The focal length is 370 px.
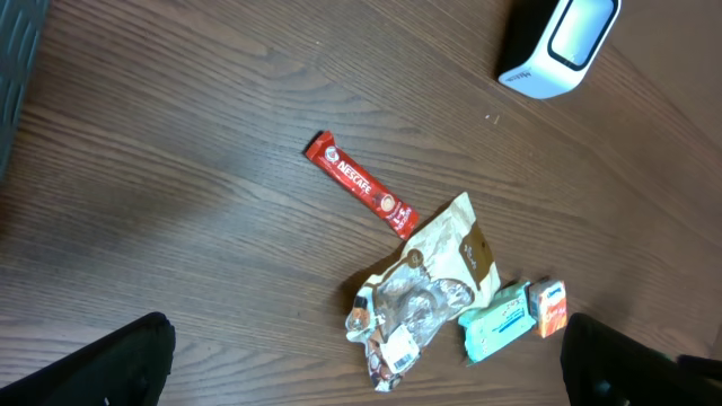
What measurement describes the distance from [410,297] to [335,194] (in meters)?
0.147

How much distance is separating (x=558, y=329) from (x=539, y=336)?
4.4cm

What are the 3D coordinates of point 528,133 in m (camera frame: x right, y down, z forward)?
(0.227, -0.096, 0.499)

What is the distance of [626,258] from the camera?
0.644 metres

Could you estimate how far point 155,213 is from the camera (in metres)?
0.317

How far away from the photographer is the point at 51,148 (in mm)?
280

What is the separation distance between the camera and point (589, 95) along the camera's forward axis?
54.5 centimetres

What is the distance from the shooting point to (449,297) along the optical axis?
440mm

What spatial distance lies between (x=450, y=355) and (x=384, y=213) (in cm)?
23.1

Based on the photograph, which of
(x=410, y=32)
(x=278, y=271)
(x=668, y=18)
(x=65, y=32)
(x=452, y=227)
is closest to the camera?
(x=65, y=32)

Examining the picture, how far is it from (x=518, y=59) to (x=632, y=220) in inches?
16.10

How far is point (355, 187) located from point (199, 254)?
0.164m

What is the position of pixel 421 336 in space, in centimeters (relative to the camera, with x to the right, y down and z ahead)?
(7.0, 15.7, 43.2)

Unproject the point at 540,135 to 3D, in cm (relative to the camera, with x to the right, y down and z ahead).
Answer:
(25.0, -9.5, 51.0)

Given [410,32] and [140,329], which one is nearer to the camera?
[140,329]

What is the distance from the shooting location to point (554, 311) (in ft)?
1.744

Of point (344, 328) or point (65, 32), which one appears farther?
point (344, 328)

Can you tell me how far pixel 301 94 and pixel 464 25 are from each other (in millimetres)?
220

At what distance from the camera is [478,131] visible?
46.1cm

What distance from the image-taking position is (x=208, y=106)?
32.4 centimetres

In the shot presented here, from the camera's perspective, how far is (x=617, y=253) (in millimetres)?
630

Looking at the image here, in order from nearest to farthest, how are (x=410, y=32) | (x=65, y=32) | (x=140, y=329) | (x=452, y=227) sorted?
(x=140, y=329), (x=65, y=32), (x=410, y=32), (x=452, y=227)
